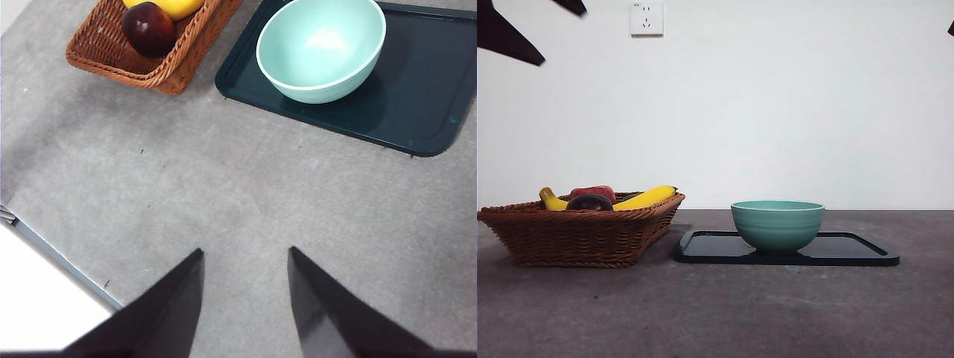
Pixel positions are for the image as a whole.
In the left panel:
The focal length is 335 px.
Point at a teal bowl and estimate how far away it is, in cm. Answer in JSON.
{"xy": [322, 46], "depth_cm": 37.0}
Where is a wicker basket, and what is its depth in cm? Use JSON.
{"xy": [112, 54], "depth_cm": 48.6}
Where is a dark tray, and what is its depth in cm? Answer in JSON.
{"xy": [425, 112], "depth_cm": 31.1}
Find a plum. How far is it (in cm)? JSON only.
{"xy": [150, 27], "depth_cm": 41.5}
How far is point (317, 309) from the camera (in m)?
0.09
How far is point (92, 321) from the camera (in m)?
0.35
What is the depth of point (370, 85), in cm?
34.3
